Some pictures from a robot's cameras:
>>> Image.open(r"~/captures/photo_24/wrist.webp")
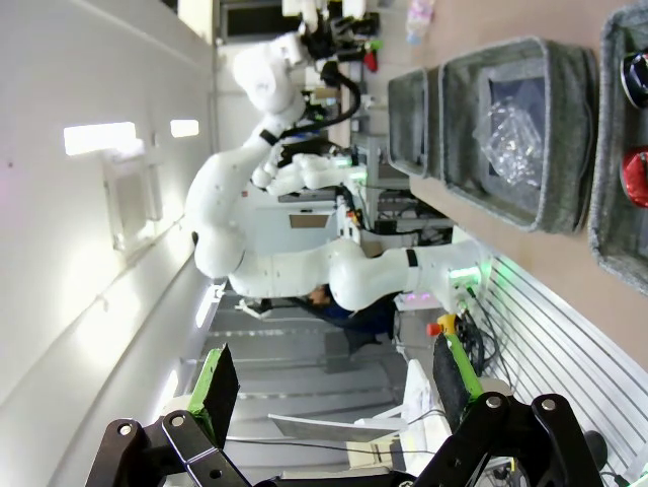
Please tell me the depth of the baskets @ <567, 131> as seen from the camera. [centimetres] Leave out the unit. 31.5
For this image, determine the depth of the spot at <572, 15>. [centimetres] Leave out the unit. 30.2
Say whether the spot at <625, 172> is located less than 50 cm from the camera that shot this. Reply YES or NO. YES
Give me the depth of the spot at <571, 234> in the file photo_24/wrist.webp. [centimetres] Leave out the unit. 38.3
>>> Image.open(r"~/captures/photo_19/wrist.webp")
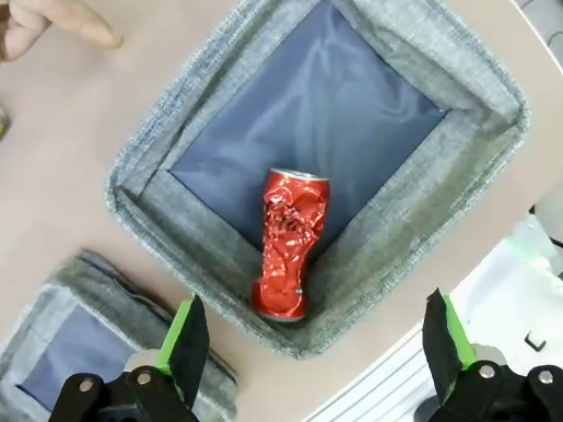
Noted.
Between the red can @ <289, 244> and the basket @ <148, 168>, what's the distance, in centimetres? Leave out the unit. 13.1
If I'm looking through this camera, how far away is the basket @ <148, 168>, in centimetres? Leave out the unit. 31.3
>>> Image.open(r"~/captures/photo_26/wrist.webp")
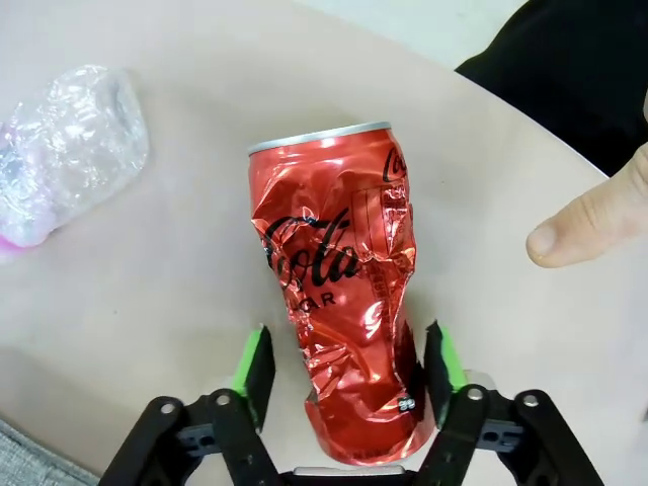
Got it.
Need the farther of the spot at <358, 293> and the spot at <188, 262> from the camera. spot at <188, 262>
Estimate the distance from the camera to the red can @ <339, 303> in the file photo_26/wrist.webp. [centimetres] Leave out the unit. 11.4
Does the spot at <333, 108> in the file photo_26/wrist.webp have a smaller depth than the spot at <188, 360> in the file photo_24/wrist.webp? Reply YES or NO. YES
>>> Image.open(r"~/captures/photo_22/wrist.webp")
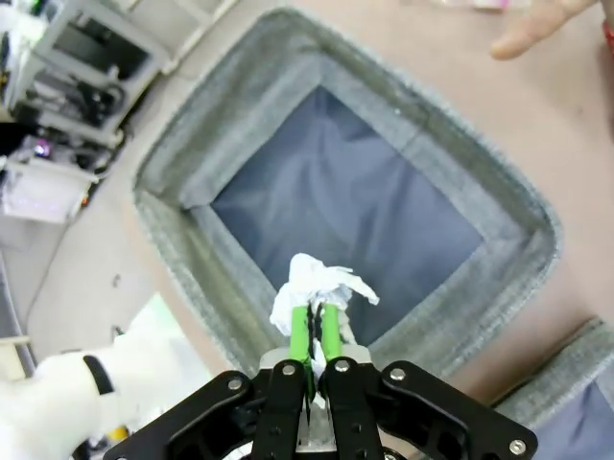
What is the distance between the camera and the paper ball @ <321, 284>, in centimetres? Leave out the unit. 14.6
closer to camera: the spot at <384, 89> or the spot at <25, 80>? spot at <384, 89>
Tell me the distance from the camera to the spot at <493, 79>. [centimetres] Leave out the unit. 25.6
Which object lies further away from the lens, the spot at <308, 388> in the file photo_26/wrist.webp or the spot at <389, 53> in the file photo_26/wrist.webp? spot at <308, 388> in the file photo_26/wrist.webp
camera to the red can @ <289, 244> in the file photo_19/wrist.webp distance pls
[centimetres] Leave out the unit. 31.6
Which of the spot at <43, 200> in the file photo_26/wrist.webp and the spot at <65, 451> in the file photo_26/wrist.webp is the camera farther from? spot at <65, 451> in the file photo_26/wrist.webp
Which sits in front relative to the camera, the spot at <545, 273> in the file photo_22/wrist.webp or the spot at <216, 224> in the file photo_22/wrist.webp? spot at <545, 273> in the file photo_22/wrist.webp
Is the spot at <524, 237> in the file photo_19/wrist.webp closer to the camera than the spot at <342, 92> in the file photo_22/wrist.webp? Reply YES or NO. NO
